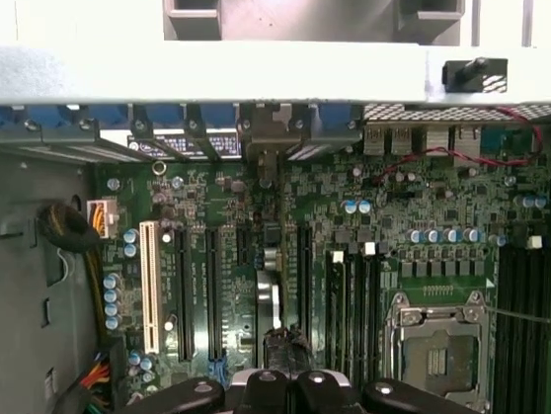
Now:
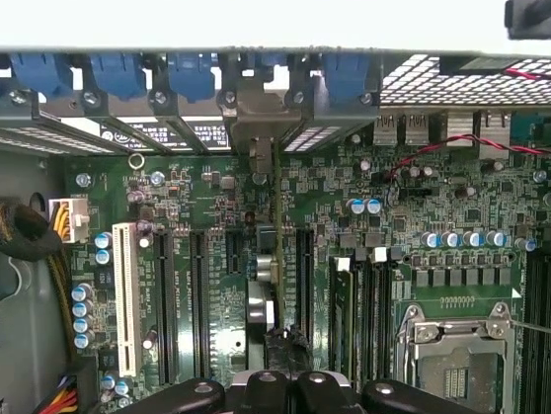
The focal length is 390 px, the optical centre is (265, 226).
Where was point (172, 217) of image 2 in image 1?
[189, 216]
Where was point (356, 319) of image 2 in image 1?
[349, 305]
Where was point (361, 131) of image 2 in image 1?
[353, 144]
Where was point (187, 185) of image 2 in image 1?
[202, 188]
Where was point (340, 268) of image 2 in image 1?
[335, 260]
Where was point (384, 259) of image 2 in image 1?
[373, 252]
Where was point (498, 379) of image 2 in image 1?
[474, 359]
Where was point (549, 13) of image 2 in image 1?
[473, 75]
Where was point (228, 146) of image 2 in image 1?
[238, 155]
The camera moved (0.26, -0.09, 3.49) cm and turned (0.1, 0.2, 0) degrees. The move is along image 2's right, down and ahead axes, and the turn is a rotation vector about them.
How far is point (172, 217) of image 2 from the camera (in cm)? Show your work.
In image 1: (189, 216)
Lens distortion: small
With the camera's turn undone = (189, 216) rotated by (-0.1, -0.2, 0) degrees = (188, 217)
Parallax in x = 188 - 172 = 16 px
Pixels from centre = 188 - 265 = -77 px
Depth = (focal length × move right - pixels from centre × move ahead) / parallax = (390 × 0.26 - (-77) × 3.49) / 16 = (101.4 - (-268.73)) / 16 = 370.13 / 16 = 23.1 cm
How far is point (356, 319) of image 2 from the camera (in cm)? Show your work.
In image 1: (349, 305)
Lens distortion: small
With the camera's turn undone = (349, 305) rotated by (-0.1, -0.2, 0) degrees = (348, 306)
Parallax in y = 306 - 319 = -13 px
Pixels from centre = 306 - 226 = 80 px
Depth = (focal length × move down - pixels from centre × move ahead) / parallax = (390 × (-0.09) - 80 × 3.49) / (-13) = (-35.1 - 279.2) / (-13) = -314.3 / (-13) = 24.2 cm
